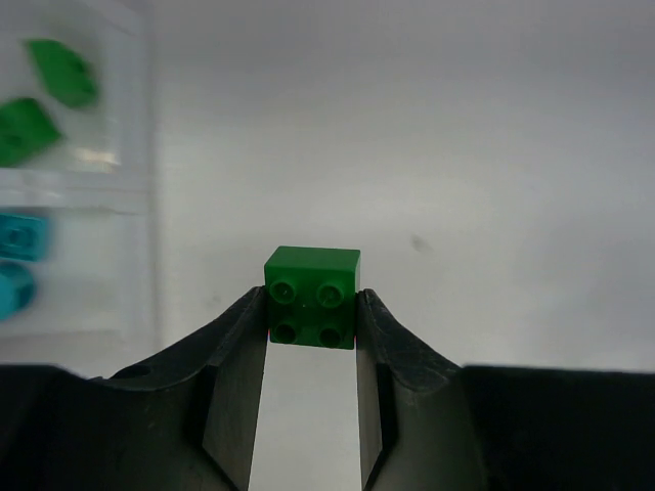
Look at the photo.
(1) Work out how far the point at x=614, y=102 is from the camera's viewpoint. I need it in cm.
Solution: ~41.8 cm.
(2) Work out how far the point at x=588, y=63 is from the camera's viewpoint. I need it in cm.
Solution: ~40.4 cm.
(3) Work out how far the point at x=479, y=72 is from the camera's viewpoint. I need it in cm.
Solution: ~37.4 cm.
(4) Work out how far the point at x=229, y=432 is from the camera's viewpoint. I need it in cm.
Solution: ~8.9 cm.
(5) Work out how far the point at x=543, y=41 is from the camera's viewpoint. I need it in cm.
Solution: ~38.7 cm.
